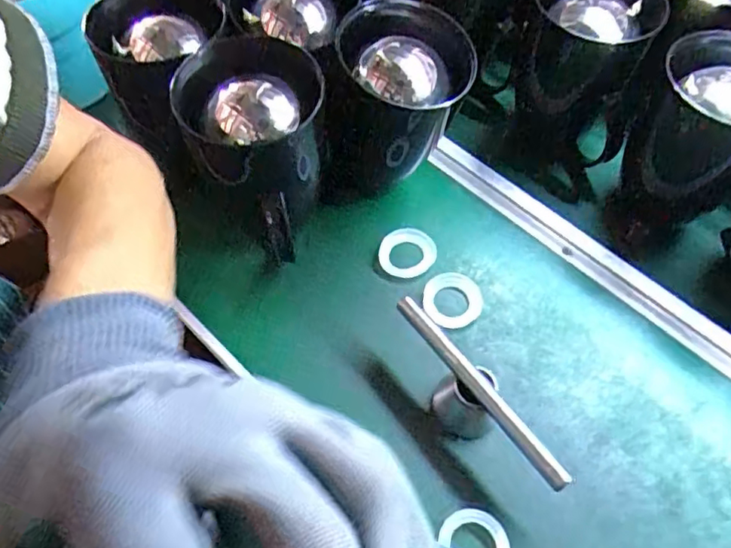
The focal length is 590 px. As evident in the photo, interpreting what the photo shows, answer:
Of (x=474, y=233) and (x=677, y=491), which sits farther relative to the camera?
(x=474, y=233)

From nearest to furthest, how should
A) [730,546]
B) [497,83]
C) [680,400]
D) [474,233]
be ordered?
[730,546] < [680,400] < [474,233] < [497,83]

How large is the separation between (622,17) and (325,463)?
2.048 feet

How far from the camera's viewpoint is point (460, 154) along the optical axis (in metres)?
0.699

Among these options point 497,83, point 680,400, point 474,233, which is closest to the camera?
point 680,400

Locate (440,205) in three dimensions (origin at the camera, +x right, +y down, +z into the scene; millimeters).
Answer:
(86, -79, 672)

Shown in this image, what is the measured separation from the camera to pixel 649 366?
57.9 cm

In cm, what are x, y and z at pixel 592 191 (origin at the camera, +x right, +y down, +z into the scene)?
(27.1, -9.8, 69.4)

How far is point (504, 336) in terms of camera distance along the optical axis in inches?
23.24

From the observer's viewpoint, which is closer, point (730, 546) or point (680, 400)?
point (730, 546)

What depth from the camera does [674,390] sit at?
1.848ft

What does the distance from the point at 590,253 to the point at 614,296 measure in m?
0.054

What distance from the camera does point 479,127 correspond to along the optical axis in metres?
0.783

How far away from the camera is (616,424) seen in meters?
0.543

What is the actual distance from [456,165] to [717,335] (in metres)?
0.330

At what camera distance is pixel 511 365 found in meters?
0.573

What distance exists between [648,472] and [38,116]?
536mm

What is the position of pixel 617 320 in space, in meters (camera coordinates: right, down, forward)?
(0.260, 0.048, 0.601)

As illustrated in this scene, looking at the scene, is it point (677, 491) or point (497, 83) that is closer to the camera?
point (677, 491)

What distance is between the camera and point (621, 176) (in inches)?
25.90

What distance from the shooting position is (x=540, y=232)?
656mm

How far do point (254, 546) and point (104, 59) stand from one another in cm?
53.0

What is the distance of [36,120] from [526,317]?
468 mm
